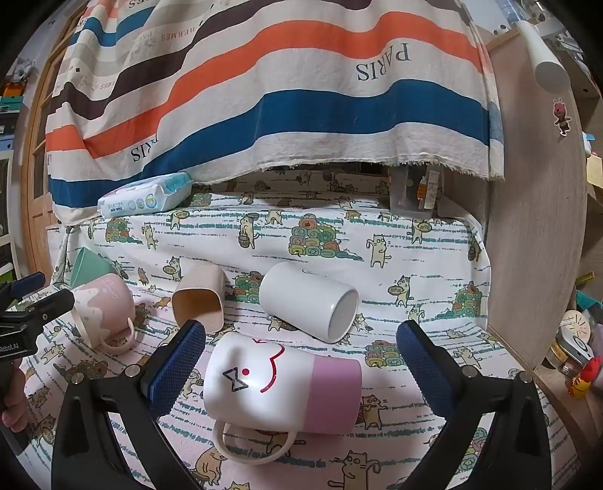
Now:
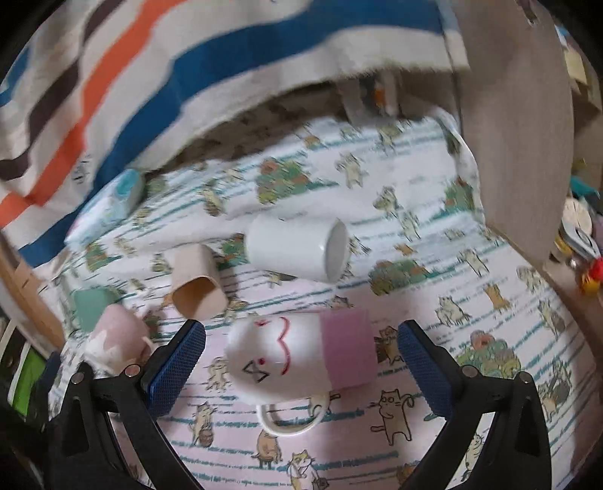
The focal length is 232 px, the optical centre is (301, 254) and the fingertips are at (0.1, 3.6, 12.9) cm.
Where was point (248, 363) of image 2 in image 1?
[231, 369]
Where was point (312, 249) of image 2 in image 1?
[322, 305]
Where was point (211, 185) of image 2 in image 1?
[252, 218]
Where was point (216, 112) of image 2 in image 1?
[283, 156]
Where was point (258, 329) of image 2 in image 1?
[253, 344]
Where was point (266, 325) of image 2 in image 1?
[262, 344]
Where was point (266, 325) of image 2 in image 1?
[262, 343]
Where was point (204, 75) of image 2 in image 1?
[285, 120]
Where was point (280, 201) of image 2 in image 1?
[307, 257]
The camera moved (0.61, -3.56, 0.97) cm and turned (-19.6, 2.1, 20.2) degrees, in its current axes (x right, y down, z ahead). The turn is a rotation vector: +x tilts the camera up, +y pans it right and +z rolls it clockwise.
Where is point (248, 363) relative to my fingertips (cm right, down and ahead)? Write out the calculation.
Match in image 1: (231, 369)
Lens distortion: significant, but it mostly cancels in the depth
Without the rotation = (231, 369) rotated by (19.6, -2.1, -20.2) degrees = (257, 300)
Parallax in y = 300 − 363 = -63 px
Pixels from centre = 300 − 254 = 46 px
Depth = (focal length × move down − pixels from centre × move ahead) ÷ parallax = (232 × (-3.56) − 46 × 0.97) ÷ (-63) = (-825.92 − 44.62) ÷ (-63) = -870.54 ÷ (-63) = 13.8 cm
Right of the camera ≈ -3.5 cm
Down from the camera ≈ 7.2 cm
From the fingertips = (right, down, depth) − fingertips = (-3.5, 7.2, 13.8) − (0.1, 3.6, 12.9) = (-3.6, 3.6, 0.9) cm
Would closing now pinch that exact spot? no
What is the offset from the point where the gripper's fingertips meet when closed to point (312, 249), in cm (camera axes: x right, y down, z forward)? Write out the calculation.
Match in image 1: (322, 305)
Lens distortion: small
Without the rotation = (322, 305) rotated by (19.6, -2.1, -20.2) degrees = (316, 217)
Parallax in y = 217 − 249 = -32 px
Pixels from centre = 217 − 254 = -37 px
Depth = (focal length × move down − pixels from centre × move ahead) ÷ parallax = (232 × (-3.56) − (-37) × 0.97) ÷ (-32) = (-825.92 − (-35.89)) ÷ (-32) = -790.03 ÷ (-32) = 24.7 cm
Right of the camera = (x − centre x) × depth ÷ focal length = (312 − 301) × 24.7 ÷ 232 = 1.2 cm
Down from the camera = (y − centre y) × depth ÷ focal length = (249 − 254) × 24.7 ÷ 232 = -0.5 cm
From the fingertips = (right, down, depth) − fingertips = (1.2, -0.5, 24.7) − (0.1, 3.6, 12.9) = (1.1, -4.1, 11.8) cm
Would closing now pinch that exact spot? no
